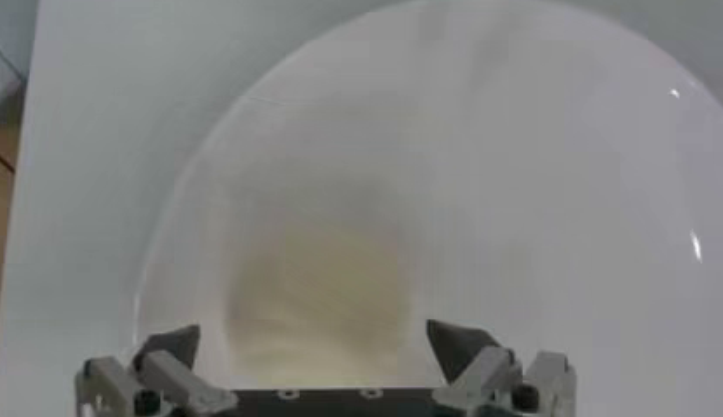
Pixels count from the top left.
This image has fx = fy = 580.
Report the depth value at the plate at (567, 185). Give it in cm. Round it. about 29 centimetres
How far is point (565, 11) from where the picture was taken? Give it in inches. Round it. about 10 inches
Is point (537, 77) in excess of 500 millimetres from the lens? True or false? false
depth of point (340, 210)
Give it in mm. about 263 millimetres
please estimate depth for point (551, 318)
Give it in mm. about 293 millimetres
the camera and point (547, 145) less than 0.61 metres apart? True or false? true
